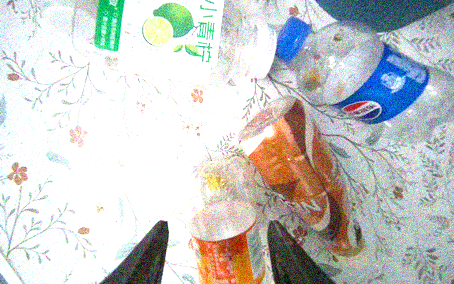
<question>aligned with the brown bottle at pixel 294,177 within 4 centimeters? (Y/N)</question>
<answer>N</answer>
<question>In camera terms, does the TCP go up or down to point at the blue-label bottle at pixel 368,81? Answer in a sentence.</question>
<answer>Nudge it up.</answer>
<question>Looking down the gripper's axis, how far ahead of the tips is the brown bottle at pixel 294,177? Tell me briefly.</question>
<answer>Around 2.7 centimeters forward.</answer>
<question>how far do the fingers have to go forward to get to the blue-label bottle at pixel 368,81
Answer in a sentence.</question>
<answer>It's 6.4 centimeters.</answer>
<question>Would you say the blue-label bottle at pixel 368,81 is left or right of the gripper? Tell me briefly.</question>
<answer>Right, I think.</answer>
